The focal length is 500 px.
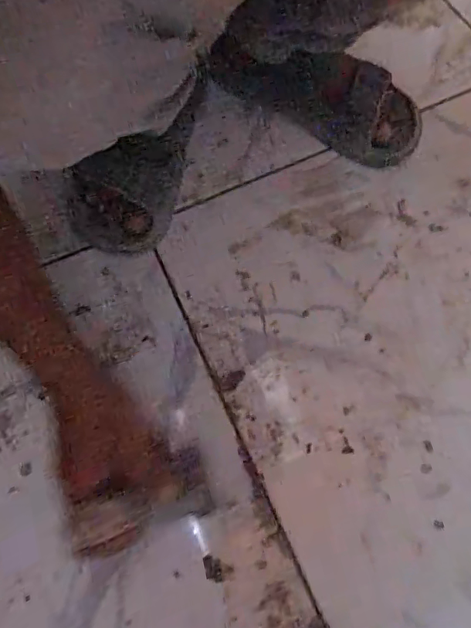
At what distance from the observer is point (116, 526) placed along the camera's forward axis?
1.442 ft

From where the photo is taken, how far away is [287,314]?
491 millimetres

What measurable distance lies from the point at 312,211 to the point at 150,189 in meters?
0.17

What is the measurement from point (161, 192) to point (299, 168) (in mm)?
157

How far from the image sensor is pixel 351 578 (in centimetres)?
42.0

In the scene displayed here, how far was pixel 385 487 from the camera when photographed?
17.17 inches

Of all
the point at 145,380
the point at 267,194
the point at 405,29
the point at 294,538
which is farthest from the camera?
the point at 405,29

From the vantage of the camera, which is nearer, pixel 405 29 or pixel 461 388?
pixel 461 388

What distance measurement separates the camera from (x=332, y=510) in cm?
43.6

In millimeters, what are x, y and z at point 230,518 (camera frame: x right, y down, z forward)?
(-3, 166, 437)

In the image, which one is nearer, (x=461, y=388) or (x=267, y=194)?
(x=461, y=388)

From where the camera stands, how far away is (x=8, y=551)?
0.44 m

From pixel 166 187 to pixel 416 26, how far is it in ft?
1.33

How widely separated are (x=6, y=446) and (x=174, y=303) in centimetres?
18.8

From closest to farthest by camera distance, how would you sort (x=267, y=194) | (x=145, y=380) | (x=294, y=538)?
(x=294, y=538)
(x=145, y=380)
(x=267, y=194)

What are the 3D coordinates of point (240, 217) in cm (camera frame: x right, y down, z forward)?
(0.6, -10.6, 53.5)

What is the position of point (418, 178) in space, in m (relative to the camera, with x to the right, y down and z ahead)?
(0.203, -0.150, 0.526)

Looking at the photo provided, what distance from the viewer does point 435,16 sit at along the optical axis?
0.61m

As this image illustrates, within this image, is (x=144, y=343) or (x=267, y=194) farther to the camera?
(x=267, y=194)

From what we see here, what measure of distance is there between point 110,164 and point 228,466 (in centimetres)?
30.7

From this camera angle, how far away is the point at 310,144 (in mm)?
555

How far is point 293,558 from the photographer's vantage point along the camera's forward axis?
0.42 metres

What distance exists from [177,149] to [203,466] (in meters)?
0.32
